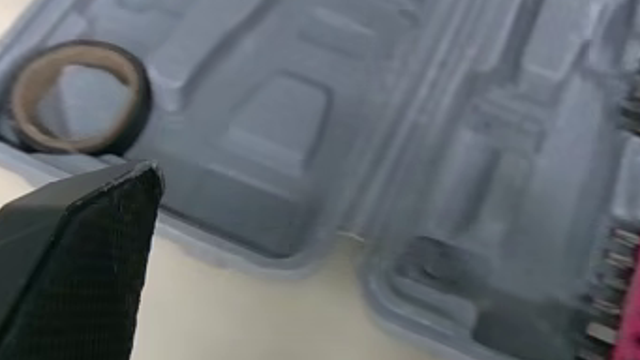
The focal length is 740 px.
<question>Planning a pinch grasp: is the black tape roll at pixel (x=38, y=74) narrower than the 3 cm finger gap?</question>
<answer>No</answer>
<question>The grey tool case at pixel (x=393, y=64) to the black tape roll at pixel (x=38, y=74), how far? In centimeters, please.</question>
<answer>Approx. 11.2 cm</answer>
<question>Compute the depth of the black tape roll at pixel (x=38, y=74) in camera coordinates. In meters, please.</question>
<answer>Approx. 0.229 m</answer>
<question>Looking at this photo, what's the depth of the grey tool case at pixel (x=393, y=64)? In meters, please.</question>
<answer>Approx. 0.242 m</answer>
